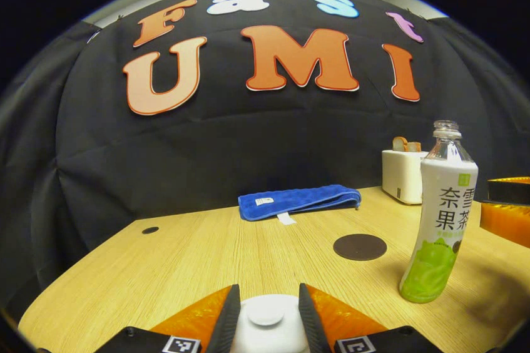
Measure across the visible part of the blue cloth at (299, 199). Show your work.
Actual size ≈ 35.1 cm
Endpoints: (240, 208), (359, 192)
Apparent size = √((359 - 240)² + (208 - 192)²) = 120 px
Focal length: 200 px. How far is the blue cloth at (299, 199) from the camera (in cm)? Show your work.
Depth = focal length · actual size / apparent size = 200 · 35.1 / 120 = 58.5 cm
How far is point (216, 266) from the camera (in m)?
0.333
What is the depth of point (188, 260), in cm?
36.1
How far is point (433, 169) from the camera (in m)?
0.123
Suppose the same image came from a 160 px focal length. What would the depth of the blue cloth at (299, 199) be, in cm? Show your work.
Depth = focal length · actual size / apparent size = 160 · 35.1 / 120 = 46.8 cm
